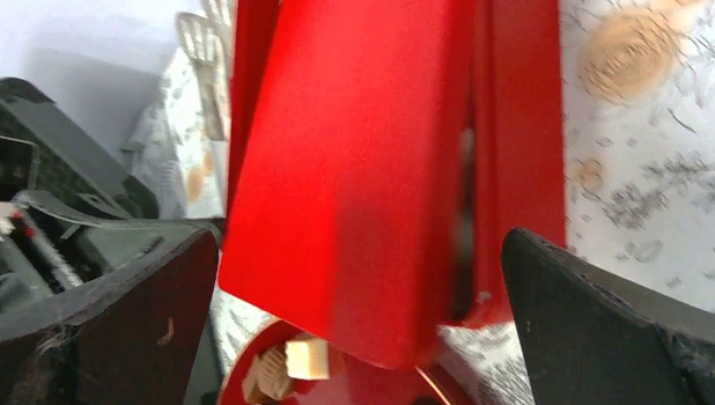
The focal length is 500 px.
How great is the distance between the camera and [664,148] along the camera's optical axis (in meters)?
0.19

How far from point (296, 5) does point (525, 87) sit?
0.480 ft

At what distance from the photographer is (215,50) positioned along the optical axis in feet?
1.54

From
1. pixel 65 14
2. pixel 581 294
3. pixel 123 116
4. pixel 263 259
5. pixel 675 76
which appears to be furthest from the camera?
pixel 123 116

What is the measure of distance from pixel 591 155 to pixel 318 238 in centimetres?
12.3

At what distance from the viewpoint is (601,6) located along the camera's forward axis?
0.21 meters

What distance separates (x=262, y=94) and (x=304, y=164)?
3.15 inches

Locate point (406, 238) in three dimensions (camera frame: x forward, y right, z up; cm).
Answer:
(16.7, 1.6, -1.2)

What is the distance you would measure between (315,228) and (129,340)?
123 mm

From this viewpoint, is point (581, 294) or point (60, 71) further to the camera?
point (60, 71)

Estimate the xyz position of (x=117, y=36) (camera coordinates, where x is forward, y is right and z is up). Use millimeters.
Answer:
(558, -273, 189)

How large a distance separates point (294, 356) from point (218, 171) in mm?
223

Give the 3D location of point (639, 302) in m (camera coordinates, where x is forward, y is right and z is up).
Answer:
(0.089, 0.050, -0.018)

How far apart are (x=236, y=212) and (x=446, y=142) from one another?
157mm

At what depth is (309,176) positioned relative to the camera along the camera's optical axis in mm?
228

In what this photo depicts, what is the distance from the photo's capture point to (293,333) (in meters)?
0.35

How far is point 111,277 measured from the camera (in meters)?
0.11

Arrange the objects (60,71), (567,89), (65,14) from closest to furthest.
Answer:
(567,89) → (65,14) → (60,71)

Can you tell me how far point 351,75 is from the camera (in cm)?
21.4

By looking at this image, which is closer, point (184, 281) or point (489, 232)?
point (184, 281)

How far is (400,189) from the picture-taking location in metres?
0.17

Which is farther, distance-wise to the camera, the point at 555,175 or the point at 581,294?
the point at 555,175

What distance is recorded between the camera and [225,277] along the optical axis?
0.910ft
